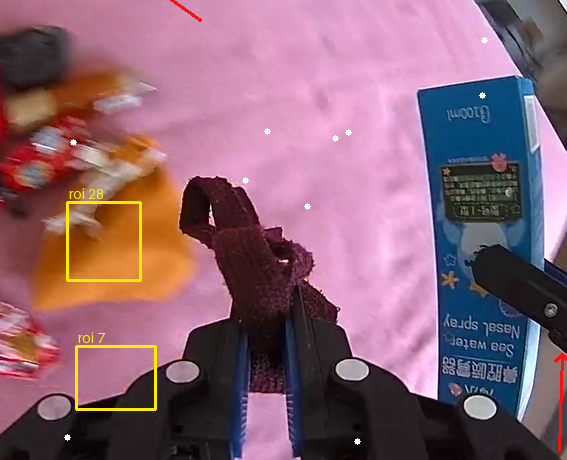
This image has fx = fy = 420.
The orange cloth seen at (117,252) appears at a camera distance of 25.5 centimetres.
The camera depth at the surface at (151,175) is 27.4 centimetres.
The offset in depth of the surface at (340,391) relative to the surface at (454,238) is -10.9 centimetres.
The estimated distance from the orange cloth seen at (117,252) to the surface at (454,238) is 20.2 centimetres.
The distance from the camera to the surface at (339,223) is 39.0 centimetres.
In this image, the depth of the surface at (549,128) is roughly 65.5 centimetres.
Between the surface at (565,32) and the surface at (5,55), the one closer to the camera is the surface at (5,55).
